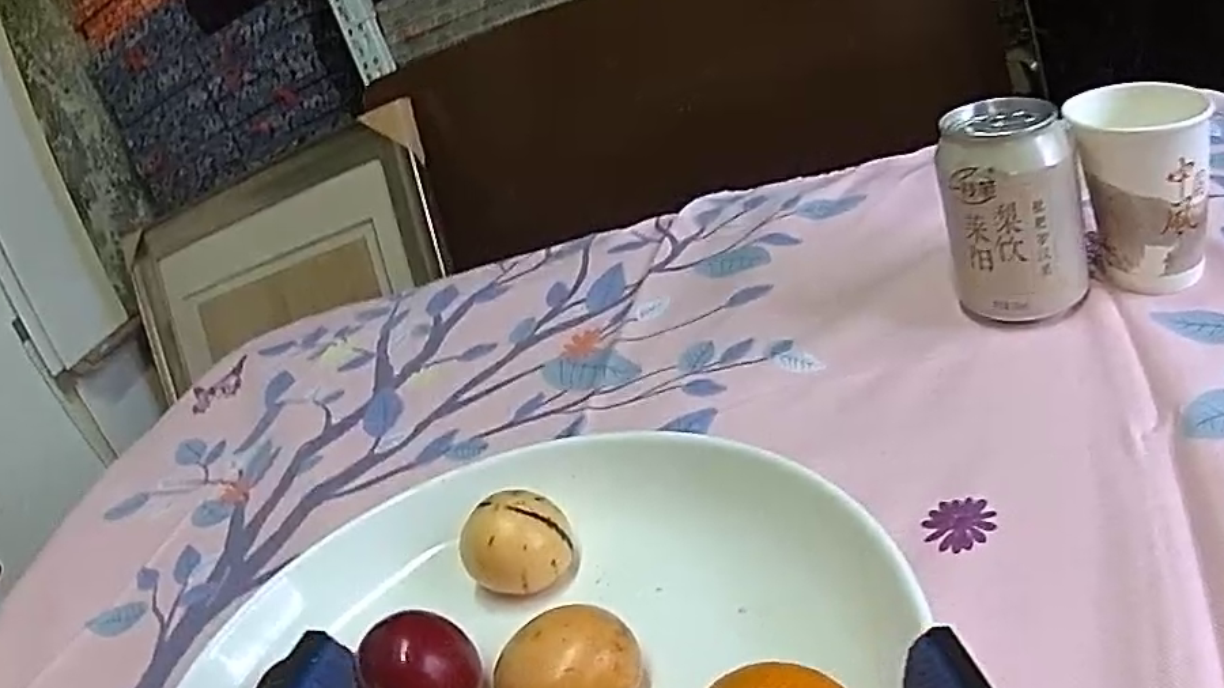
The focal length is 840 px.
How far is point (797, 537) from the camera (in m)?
0.254
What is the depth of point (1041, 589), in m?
0.230
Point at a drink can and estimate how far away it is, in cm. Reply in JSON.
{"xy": [1008, 176], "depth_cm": 30.9}
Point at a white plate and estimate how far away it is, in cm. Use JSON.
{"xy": [729, 556], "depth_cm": 27.3}
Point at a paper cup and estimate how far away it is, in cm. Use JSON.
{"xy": [1144, 132], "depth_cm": 28.2}
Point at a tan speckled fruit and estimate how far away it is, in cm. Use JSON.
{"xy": [517, 544], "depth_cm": 28.3}
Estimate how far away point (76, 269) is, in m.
1.276
